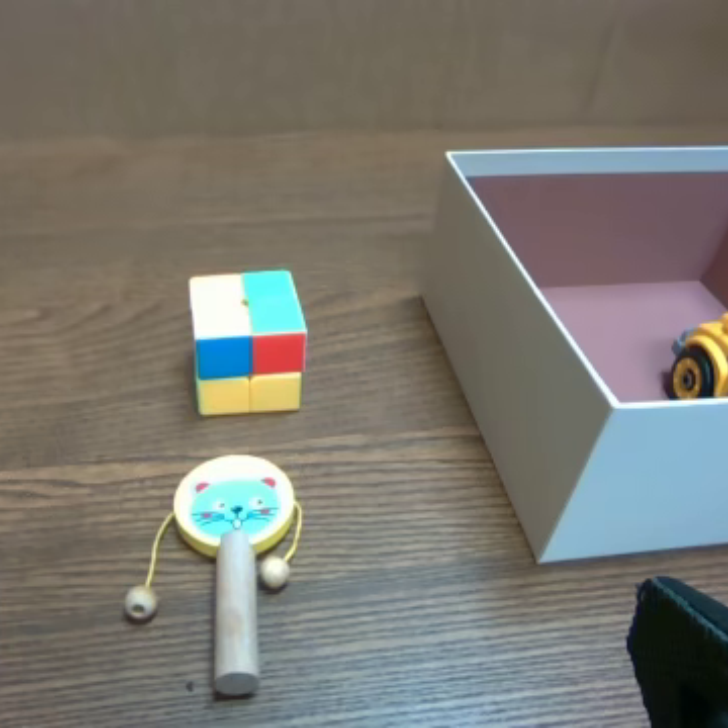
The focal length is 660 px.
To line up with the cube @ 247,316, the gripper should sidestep left.
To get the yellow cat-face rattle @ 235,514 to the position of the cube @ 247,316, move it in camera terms 0.2 centimetres right, 8.3 centimetres up and 3.2 centimetres forward.
